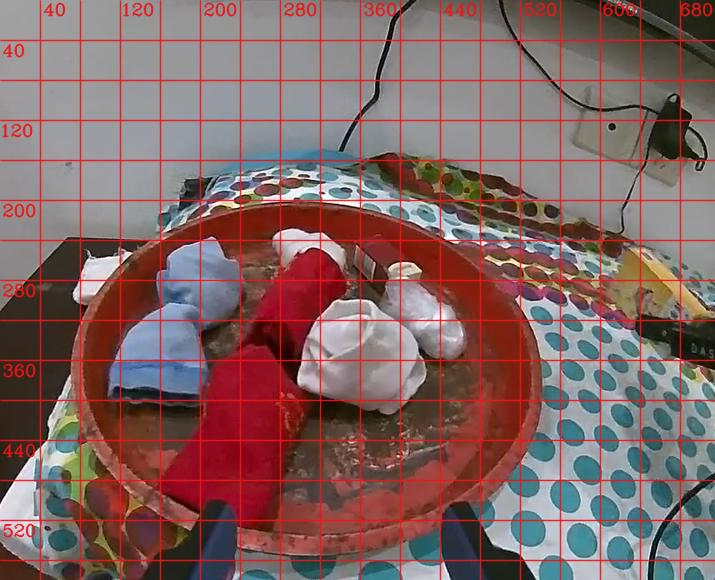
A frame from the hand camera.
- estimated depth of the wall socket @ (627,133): 18.7 inches.
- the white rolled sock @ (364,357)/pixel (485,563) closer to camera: Pixel (485,563).
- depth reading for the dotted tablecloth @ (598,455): 10.8 inches.
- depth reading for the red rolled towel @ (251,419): 8.3 inches.
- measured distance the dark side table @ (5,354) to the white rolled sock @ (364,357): 20.6 inches.
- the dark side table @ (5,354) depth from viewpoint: 18.0 inches.
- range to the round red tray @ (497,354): 13.2 inches.
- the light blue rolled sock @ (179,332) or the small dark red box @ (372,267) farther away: The small dark red box.
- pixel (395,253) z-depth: 15.0 inches.
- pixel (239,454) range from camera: 7.9 inches.
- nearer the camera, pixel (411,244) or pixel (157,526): Pixel (157,526).
